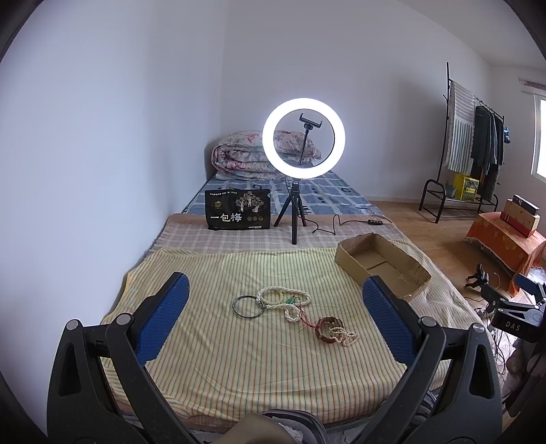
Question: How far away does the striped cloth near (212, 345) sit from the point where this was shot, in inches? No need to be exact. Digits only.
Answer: 13

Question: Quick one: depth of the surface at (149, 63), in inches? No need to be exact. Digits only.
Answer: 18

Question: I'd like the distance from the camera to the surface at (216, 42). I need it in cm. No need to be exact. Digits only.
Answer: 115

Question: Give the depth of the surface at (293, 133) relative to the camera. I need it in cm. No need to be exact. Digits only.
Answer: 138

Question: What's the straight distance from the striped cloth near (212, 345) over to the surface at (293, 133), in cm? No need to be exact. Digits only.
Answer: 135

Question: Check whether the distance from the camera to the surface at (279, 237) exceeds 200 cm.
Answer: no

